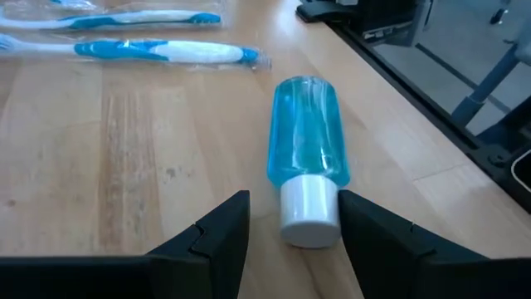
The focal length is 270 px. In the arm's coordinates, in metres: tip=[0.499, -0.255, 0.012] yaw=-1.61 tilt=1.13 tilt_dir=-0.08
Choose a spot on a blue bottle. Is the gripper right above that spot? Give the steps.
Blue bottle: at (307, 142)
Where the gripper would land: (292, 199)
Gap right in the picture ~ 0.005 m
Gap up in the picture ~ 0.019 m
Picture right, in the arm's axes = (cos(yaw), sin(yaw)) = (cos(-1.61), sin(-1.61)) = (-0.039, -0.999)
Picture up, in the arm's axes = (-sin(yaw), cos(yaw)) = (0.999, -0.039)
Move = gap right * picture right + gap up * picture up = 0.005 * (-0.039, -0.999) + 0.019 * (0.999, -0.039) = (0.019, -0.006) m
New position = tip + move = (0.499, -0.255) + (0.019, -0.006) = (0.518, -0.261) m
Distance to move = sqrt(0.019**2 + (-0.006)**2) = 0.01992 m
Lined up (within 0.02 m)? 0.01992 < 0.02, so yes
